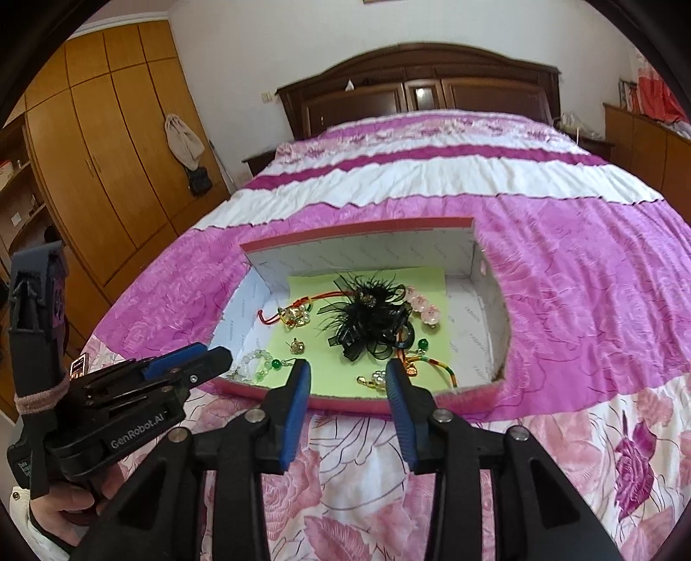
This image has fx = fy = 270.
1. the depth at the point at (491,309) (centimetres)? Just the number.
21.6
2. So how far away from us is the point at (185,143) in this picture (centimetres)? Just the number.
160.5
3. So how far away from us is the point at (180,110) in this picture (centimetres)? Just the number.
148.7
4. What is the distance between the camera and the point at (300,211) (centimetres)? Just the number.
50.4
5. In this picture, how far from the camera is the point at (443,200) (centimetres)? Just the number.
43.9
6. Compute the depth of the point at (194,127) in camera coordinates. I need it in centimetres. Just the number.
169.3
